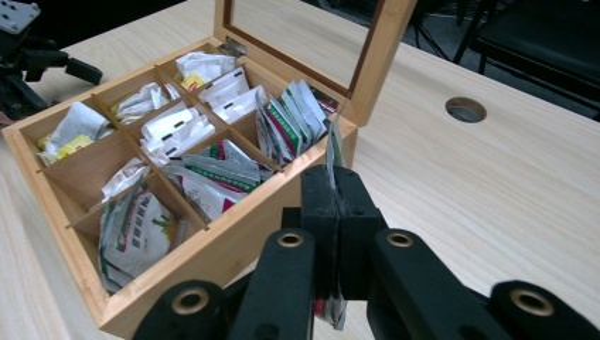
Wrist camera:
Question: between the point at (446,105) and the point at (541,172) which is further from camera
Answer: point at (446,105)

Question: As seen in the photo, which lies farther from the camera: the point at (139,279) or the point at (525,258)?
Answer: point at (525,258)

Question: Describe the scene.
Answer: A black gripper holds a thin packet above a pale wood-grain table. Beside it is an open wooden box with compartments holding assorted small packets. A dark chair is partly visible in the background.

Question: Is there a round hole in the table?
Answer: Yes, there is one.

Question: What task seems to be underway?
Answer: Sorting or picking up small packets.

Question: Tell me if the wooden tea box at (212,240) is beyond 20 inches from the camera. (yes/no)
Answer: No.

